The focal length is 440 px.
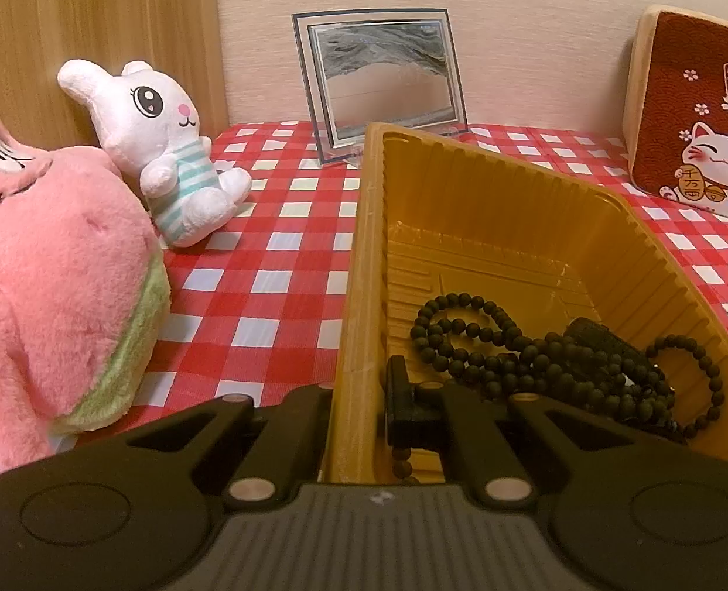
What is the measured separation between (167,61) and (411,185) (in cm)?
35.0

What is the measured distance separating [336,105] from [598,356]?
1.269 feet

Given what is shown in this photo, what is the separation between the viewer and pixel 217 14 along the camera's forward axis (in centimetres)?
52.4

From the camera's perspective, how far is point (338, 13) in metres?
0.422

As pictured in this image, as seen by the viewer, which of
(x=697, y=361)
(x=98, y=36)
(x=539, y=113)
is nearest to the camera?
(x=697, y=361)

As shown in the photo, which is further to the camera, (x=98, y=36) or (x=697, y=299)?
(x=98, y=36)

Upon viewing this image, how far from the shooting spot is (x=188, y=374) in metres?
0.250

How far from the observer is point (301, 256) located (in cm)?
34.9

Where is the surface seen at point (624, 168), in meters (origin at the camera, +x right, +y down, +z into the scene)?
(0.346, -0.164, 0.488)

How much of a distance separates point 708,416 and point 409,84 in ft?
1.570

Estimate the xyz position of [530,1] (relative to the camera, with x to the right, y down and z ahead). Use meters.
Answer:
(0.237, -0.416, 0.486)

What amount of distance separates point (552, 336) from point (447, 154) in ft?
0.463

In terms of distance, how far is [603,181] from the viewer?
1.491 feet

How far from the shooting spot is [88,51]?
0.912 ft

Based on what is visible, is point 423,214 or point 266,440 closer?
point 266,440

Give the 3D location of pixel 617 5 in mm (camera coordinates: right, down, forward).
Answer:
(379, -426, 462)

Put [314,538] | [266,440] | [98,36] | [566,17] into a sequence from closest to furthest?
[314,538] < [266,440] < [98,36] < [566,17]

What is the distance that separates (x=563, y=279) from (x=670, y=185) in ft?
0.854

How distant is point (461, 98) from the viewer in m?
0.533

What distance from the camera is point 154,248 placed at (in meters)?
0.220

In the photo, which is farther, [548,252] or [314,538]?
[548,252]

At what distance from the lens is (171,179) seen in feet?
0.986

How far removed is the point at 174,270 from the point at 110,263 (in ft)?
0.520
